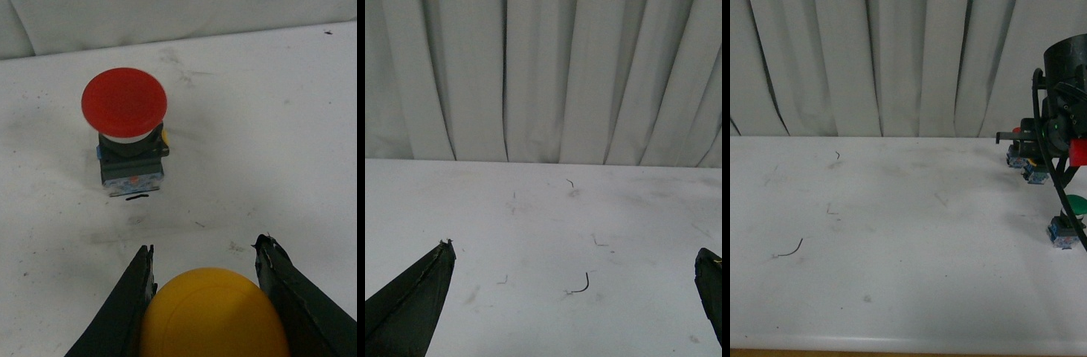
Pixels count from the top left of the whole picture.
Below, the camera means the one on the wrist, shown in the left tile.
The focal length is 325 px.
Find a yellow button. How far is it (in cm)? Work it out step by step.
Position in the image: (216, 325)
Endpoints: (144, 318), (278, 318)
Size in pixels = 278 − 144 = 134 px
Physical size ≈ 3.2 cm
Distance = focal length × physical size / size in pixels = 325 × 3.2 / 134 = 7.8 cm
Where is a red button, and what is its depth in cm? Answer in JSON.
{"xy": [124, 103], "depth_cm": 14.5}
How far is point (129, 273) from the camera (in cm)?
8.3
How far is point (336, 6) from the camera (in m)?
0.266
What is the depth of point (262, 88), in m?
0.250
